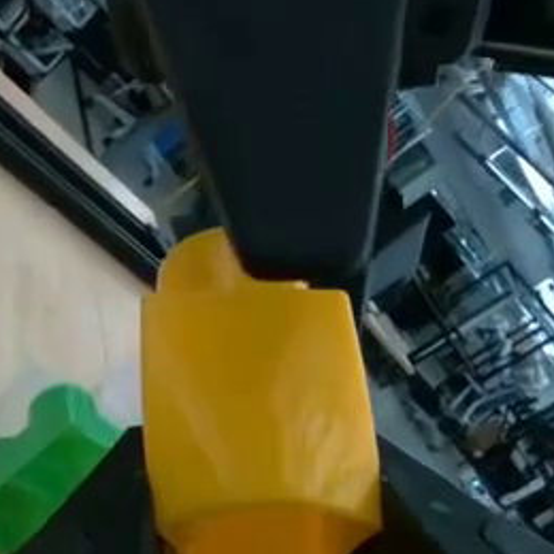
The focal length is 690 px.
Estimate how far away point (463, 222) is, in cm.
464.7
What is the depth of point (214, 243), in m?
0.10
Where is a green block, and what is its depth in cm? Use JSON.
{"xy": [39, 463], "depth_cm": 25.0}
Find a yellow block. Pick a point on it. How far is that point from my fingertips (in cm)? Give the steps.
Where the fingertips would meet: at (256, 456), depth ≈ 10.9 cm
Yellow block: at (261, 444), depth ≈ 8.3 cm
Forward = object depth − fingertip depth = 8.3 − 10.9 = -2.6 cm
Right of the fingertips ≈ -0.2 cm
Down from the fingertips ≈ -0.6 cm
Total distance = √(forward² + right² + down²) = √((-2.6)² + (-0.2)² + (-0.6)²) = 2.7 cm
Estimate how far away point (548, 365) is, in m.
4.42
